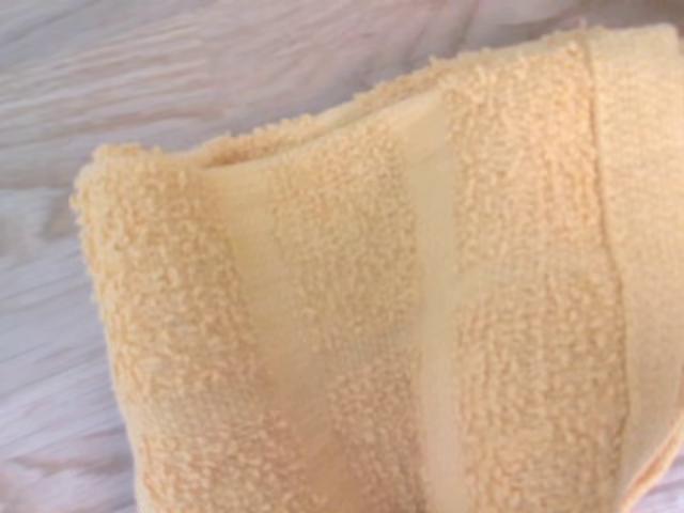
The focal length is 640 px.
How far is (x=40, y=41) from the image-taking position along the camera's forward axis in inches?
7.05

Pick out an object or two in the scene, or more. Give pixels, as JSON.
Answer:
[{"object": "folded yellow towel", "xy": [374, 320]}]
